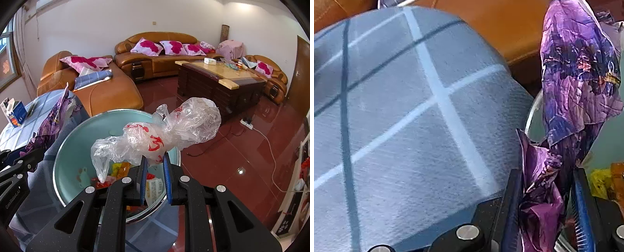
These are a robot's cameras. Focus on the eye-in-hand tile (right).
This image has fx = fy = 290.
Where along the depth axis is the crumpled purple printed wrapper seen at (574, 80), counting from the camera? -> 11.9 cm
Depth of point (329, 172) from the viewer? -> 24.6 cm
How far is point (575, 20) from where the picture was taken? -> 13.0 cm
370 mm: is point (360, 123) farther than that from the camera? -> Nope
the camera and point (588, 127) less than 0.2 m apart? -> Yep
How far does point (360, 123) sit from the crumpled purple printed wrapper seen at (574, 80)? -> 21.3 cm
